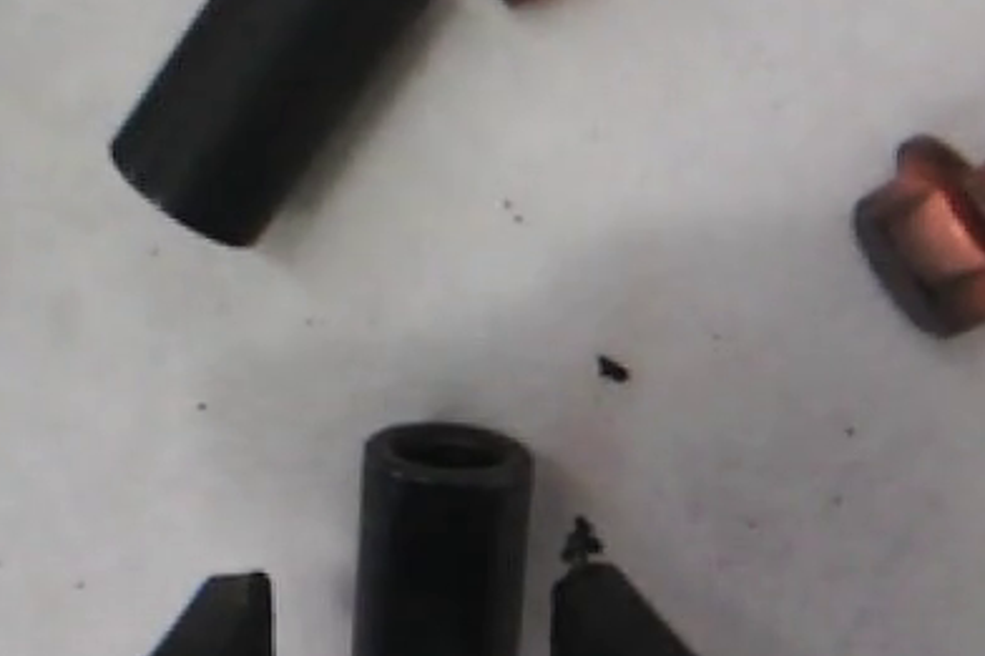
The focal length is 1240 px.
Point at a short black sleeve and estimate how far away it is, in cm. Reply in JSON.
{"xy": [438, 634], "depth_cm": 12.5}
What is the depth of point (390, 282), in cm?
13.7
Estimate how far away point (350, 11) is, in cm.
11.7
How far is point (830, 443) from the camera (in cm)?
13.5
